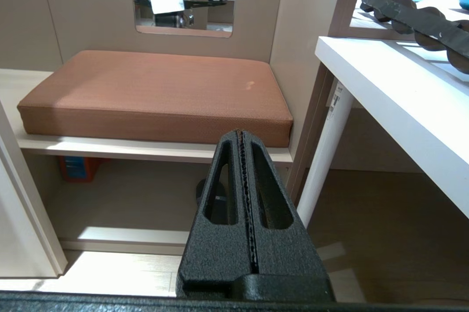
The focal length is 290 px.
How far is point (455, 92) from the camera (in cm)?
34.1
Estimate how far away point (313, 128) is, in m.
0.633
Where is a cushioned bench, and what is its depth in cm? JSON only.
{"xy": [157, 92], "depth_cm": 75.6}
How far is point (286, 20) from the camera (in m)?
0.820
